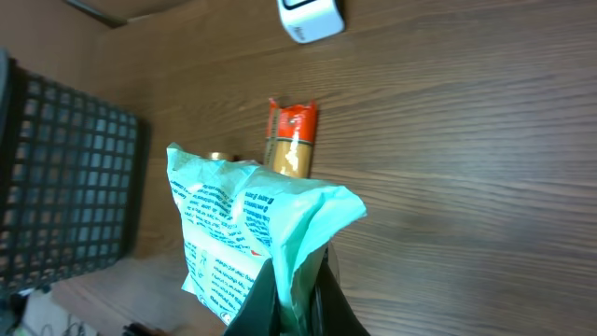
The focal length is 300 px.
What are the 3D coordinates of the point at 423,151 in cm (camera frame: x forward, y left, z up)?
(39.5, -16.8, 2.0)

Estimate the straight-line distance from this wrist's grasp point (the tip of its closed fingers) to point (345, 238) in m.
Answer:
0.354

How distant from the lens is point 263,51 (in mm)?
566

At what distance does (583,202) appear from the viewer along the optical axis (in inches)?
12.12

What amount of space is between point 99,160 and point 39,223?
148 millimetres

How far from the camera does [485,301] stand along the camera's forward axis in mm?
339

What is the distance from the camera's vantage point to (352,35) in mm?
473

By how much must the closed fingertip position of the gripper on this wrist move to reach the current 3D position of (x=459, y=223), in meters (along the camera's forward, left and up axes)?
(0.268, -0.198, -0.034)

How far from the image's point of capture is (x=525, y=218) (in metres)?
0.330

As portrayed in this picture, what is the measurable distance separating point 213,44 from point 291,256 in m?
0.659

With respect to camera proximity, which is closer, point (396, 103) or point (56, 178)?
point (396, 103)

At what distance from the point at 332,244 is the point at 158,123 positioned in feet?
1.667

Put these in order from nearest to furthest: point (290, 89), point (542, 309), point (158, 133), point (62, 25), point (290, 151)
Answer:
1. point (542, 309)
2. point (290, 151)
3. point (290, 89)
4. point (158, 133)
5. point (62, 25)

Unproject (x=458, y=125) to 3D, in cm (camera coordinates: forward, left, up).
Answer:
(37.8, -20.5, 5.2)

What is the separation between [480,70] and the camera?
0.373 m

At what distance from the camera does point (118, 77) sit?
0.834 metres

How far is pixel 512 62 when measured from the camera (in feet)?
1.171

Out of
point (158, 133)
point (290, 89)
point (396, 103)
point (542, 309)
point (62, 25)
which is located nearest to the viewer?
point (542, 309)

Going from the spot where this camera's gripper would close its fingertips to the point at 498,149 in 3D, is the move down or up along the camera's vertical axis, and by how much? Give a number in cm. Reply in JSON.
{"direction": "up", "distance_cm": 5.5}

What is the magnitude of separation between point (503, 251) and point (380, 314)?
0.168 metres

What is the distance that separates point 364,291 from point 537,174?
25.1 cm

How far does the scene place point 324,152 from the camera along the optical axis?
1.545 feet

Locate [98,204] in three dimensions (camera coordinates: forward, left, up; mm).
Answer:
(603, 397, -77)

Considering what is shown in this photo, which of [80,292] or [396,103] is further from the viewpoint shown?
[80,292]

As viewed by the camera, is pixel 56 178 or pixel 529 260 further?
pixel 56 178

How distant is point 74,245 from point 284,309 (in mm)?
656

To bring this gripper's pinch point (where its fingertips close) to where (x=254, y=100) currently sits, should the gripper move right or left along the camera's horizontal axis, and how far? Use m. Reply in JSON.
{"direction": "left", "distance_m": 0.077}
